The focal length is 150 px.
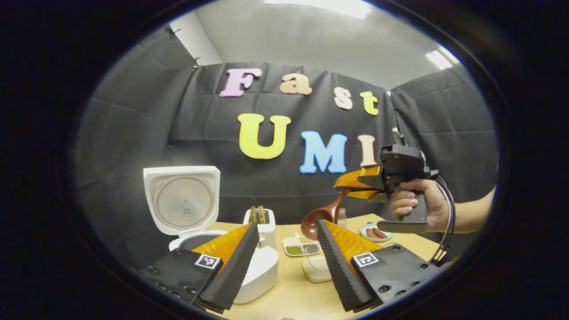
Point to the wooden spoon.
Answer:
(319, 214)

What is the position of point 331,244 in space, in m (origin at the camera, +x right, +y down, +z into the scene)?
(0.037, 0.075, 0.091)

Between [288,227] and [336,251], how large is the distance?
0.834 metres

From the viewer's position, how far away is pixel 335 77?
1.016 meters

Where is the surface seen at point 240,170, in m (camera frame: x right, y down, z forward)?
(-0.290, 0.058, 0.881)

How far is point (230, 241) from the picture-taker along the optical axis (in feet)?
0.318

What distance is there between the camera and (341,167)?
0.990m

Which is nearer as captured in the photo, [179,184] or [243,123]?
[179,184]

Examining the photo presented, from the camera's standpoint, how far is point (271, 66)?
3.068 ft

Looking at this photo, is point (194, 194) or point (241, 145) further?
point (241, 145)

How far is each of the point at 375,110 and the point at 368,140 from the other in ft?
1.205

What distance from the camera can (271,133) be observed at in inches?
36.46

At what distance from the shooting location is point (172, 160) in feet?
2.537

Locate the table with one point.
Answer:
(293, 293)

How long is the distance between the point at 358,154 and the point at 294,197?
24.57 inches

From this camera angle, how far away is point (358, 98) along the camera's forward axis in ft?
3.388

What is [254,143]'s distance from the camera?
0.900 meters

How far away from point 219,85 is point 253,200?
1.002 meters

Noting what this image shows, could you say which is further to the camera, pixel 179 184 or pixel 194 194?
pixel 194 194
